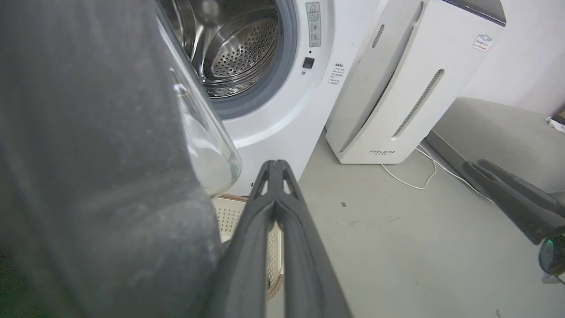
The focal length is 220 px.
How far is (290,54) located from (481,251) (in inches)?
40.59

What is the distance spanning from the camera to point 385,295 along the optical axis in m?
0.60

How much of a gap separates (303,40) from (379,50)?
19.29 inches

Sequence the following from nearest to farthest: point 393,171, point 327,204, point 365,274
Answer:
point 365,274 < point 327,204 < point 393,171

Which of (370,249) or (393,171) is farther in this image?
(393,171)

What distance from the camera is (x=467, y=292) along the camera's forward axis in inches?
25.73

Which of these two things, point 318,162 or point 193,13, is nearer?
point 193,13

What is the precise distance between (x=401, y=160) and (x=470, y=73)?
1.469ft

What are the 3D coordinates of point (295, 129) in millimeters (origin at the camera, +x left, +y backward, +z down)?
(-42, -556, -62)

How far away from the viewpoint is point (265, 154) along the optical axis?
1.959 ft

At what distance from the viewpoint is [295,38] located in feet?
1.38

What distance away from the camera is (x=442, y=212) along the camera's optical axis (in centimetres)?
91.3

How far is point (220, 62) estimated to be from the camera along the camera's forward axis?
30.22 inches

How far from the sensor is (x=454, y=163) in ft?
3.76

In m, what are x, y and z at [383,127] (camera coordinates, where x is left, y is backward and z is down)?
(-0.419, -0.849, -0.103)

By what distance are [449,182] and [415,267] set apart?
63.9 cm

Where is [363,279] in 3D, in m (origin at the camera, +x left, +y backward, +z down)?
(-0.248, -0.620, 0.368)

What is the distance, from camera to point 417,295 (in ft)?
2.03

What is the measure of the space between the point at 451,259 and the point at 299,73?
2.761 ft

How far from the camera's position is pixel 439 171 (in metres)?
1.15

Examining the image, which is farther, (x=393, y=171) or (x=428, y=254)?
(x=393, y=171)

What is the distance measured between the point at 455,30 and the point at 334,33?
0.51 m

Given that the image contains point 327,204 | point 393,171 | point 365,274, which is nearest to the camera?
point 365,274
